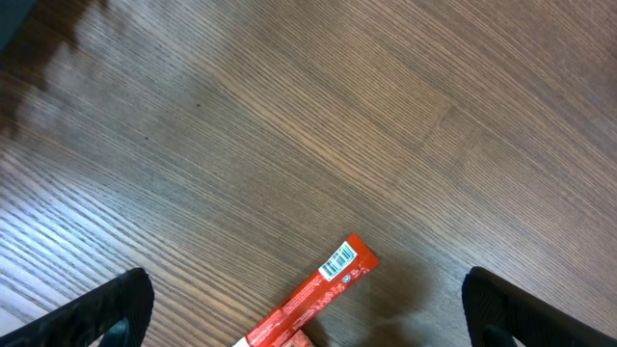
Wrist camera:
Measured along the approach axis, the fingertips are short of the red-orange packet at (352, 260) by 12.9 cm.
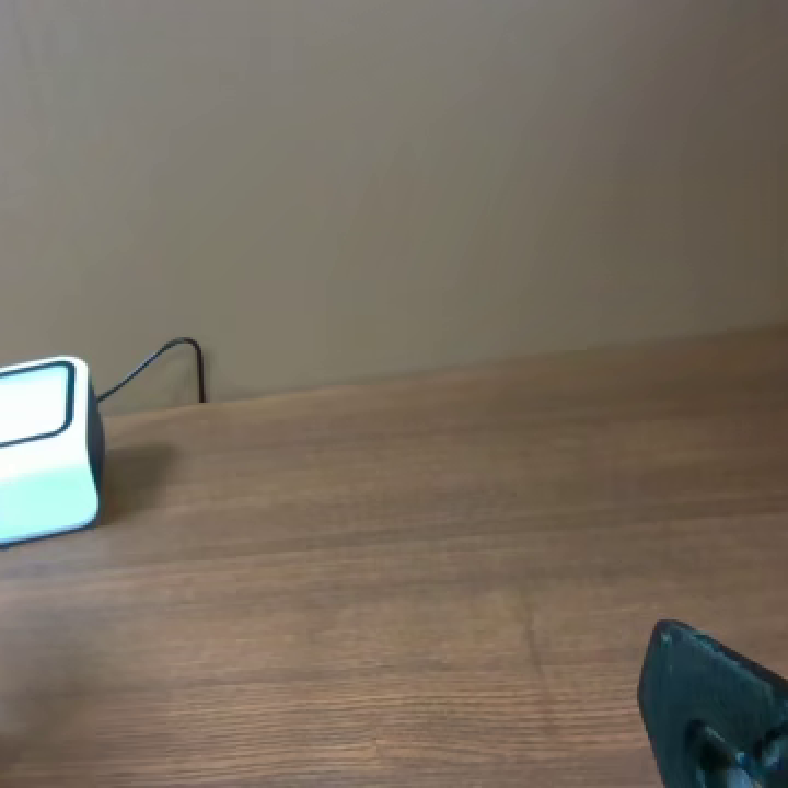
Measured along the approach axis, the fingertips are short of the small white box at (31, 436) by 35.7 cm.
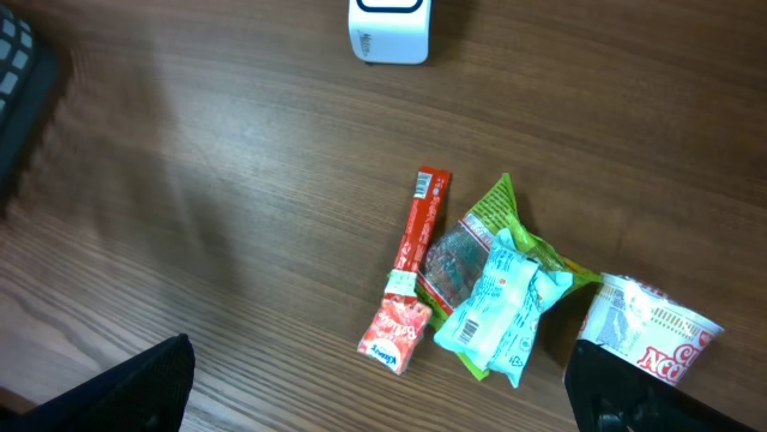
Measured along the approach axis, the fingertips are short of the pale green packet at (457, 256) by 27.1 cm.
